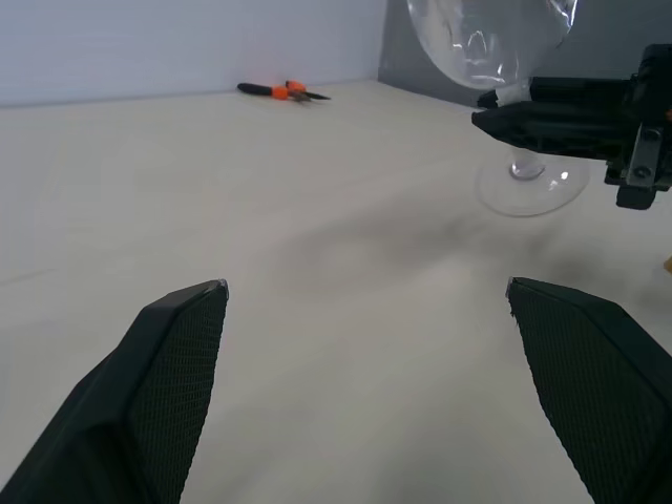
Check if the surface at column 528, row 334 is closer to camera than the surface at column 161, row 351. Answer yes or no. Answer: no
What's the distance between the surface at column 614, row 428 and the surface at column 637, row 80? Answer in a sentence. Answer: Taking depth into account, the surface at column 614, row 428 and the surface at column 637, row 80 are 194 millimetres apart.
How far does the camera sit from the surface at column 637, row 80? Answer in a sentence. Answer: The range from the camera to the surface at column 637, row 80 is 192 millimetres.
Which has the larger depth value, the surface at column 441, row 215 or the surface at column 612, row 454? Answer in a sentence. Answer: Between the surface at column 441, row 215 and the surface at column 612, row 454, the one lying at greater depth is the surface at column 441, row 215.
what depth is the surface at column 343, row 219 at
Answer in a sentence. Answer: Looking through the camera, the surface at column 343, row 219 is about 320 millimetres away.
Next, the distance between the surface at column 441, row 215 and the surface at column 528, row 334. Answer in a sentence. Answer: The segment joining the surface at column 441, row 215 and the surface at column 528, row 334 has a length of 257 millimetres.
